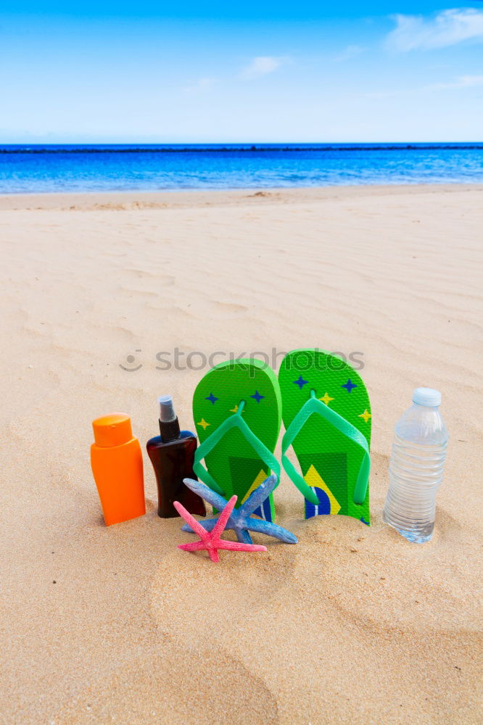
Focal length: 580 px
Looking through the camera, the blue starfish located at 242,513 is about 660 mm away.
Relative to the camera, the surface at 325,589 sits at a depth of 606 mm.
In this image, the depth of the orange sunscreen bottle located at 117,467 is roughly 680 mm.
Relative to the pink starfish located at 215,534, the plastic water bottle located at 417,467 is further back by 103 mm.
The distance between the camera and the brown spray bottle located at 173,463 comes out to 694 mm.
The z-distance from the camera to the green flip flop located at 326,433 is 710 mm.
Comparing the surface at 54,451 with the surface at 238,448, the nearer to the camera is the surface at 238,448.
